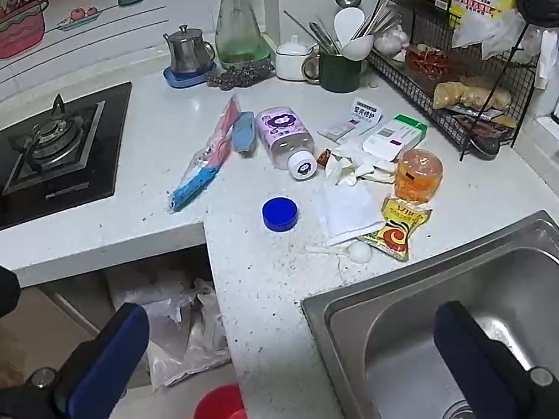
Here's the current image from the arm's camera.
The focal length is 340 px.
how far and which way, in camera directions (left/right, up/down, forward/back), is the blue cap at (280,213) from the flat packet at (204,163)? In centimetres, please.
right 10.6 cm, then down 6.7 cm, then back 5.7 cm
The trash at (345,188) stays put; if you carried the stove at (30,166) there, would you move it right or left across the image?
right
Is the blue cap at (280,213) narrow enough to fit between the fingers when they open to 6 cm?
yes
